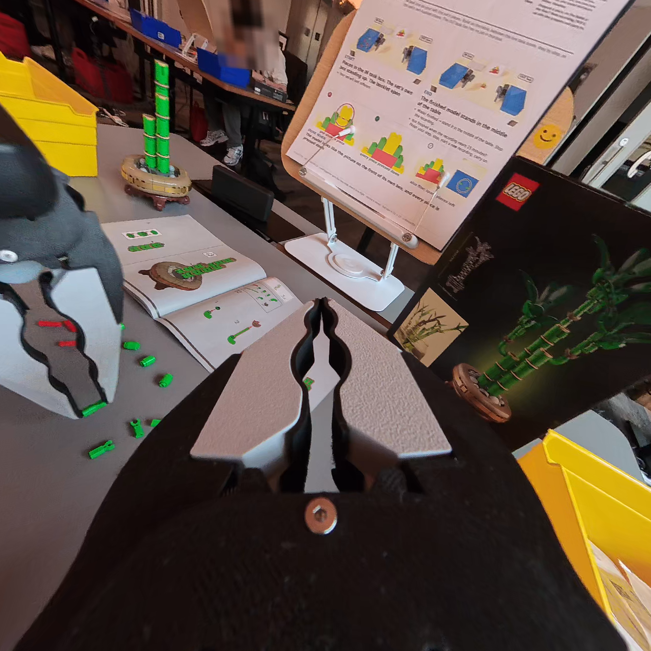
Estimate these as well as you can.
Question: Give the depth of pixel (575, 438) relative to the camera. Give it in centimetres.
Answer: Close to 42.0 centimetres.

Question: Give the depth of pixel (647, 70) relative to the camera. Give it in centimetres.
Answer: Close to 262.9 centimetres.

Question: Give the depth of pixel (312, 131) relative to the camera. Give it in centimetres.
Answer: Close to 41.6 centimetres.

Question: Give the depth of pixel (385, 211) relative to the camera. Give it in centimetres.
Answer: Close to 38.4 centimetres.

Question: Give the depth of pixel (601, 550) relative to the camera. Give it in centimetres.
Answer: Close to 27.0 centimetres.

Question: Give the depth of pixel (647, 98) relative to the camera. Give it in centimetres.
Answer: Close to 267.0 centimetres.

